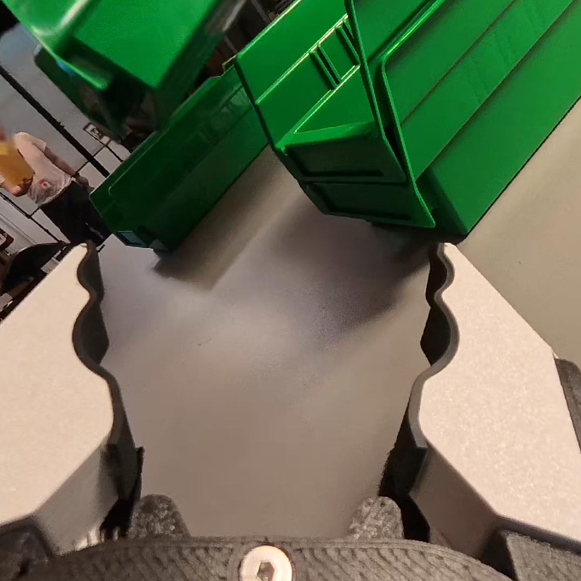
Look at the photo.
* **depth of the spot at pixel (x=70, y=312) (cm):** 9.3
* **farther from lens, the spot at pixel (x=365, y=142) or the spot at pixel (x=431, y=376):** spot at pixel (x=365, y=142)
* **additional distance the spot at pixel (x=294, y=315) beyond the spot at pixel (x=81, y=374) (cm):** 19.4
